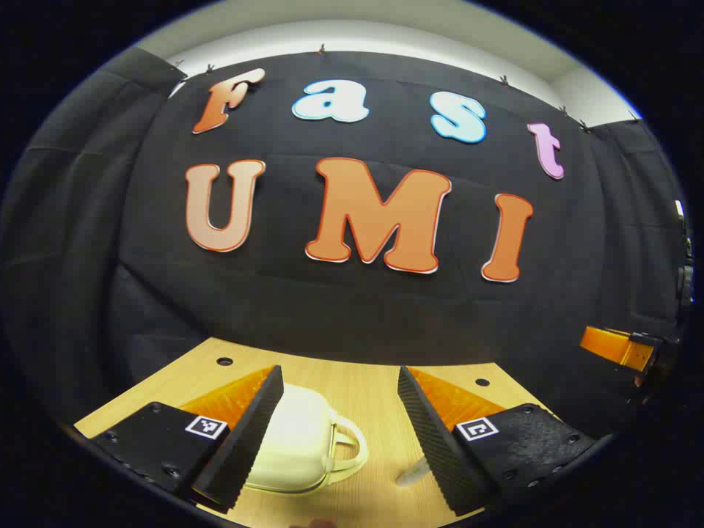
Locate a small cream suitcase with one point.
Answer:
[295, 440]

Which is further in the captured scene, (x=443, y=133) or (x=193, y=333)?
(x=193, y=333)

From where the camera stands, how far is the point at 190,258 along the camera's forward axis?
678mm

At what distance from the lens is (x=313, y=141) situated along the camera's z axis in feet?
1.849

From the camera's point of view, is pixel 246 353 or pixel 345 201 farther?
pixel 246 353

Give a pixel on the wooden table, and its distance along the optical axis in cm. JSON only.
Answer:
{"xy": [365, 396], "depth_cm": 63.2}

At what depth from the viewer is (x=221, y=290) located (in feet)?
2.324

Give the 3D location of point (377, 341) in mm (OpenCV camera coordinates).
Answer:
(86, 289, 733)

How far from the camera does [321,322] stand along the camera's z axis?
725 millimetres

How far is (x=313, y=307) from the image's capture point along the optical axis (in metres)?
0.713

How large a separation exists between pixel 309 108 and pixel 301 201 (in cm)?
32.8

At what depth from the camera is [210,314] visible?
0.732m

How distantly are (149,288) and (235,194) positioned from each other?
0.581m

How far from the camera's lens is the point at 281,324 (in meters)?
0.735

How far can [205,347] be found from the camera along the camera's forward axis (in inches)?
29.08

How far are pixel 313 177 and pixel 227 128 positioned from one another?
362 millimetres

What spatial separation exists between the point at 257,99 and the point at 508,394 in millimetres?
1286

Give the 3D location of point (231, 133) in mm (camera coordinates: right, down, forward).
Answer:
(-368, -467, 551)

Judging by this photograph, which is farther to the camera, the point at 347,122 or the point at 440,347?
the point at 440,347
